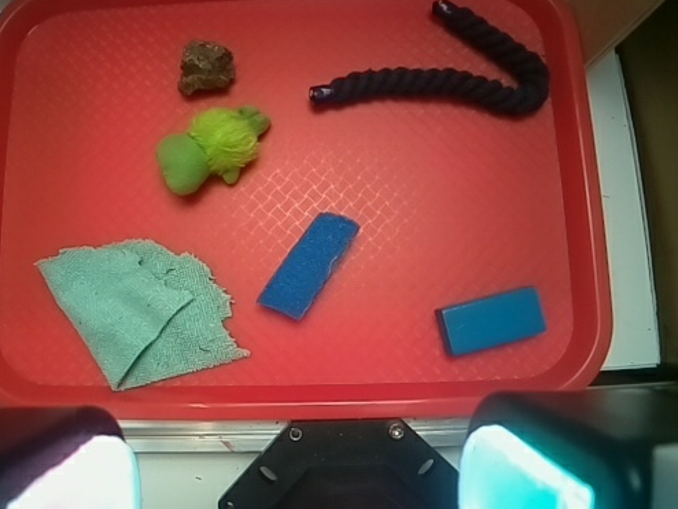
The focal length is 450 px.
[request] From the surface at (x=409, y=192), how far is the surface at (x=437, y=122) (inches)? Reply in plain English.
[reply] The distance from the surface at (x=409, y=192) to the surface at (x=437, y=122) is 2.1 in.
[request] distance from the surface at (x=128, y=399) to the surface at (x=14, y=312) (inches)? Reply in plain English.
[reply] Measured point to point, the surface at (x=128, y=399) and the surface at (x=14, y=312) are 3.9 in apart.
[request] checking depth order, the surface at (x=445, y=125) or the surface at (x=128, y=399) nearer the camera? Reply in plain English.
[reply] In the depth comparison of the surface at (x=445, y=125) and the surface at (x=128, y=399), the closer one is the surface at (x=128, y=399).
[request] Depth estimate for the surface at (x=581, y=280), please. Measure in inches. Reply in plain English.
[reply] From the lens, the surface at (x=581, y=280) is about 11.8 in away.
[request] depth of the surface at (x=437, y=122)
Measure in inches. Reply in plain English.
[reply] Relative to the camera, the surface at (x=437, y=122) sits at a depth of 12.4 in.
